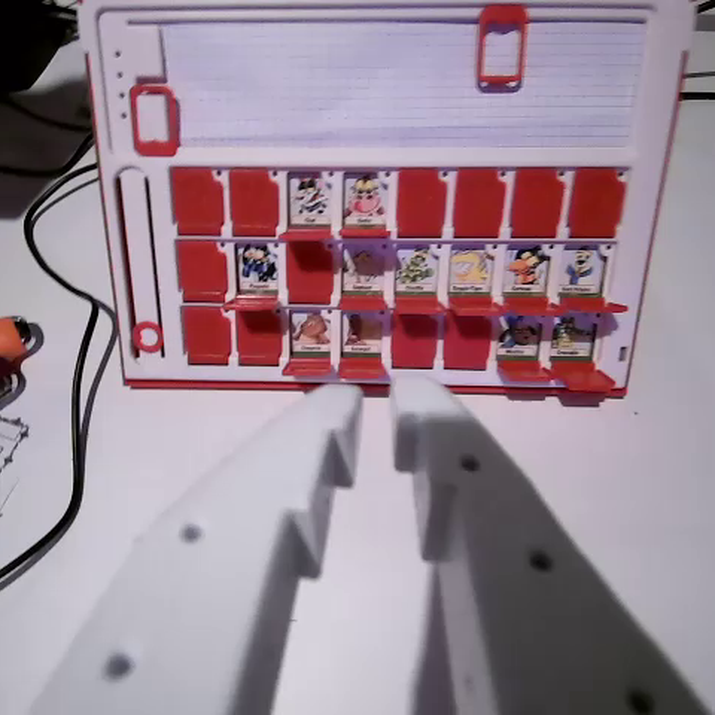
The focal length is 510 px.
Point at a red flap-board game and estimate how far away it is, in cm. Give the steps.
Location: (358, 192)
Endpoints: (103, 197), (659, 197)
Span in the image = 659 − 103 = 556 px
Actual span ≈ 30.3 cm
Depth = focal length × actual span ÷ span in the image = 510 × 30.3 ÷ 556 = 27.8 cm
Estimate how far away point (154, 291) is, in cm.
30.5
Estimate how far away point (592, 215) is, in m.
0.283
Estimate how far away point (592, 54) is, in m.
0.259
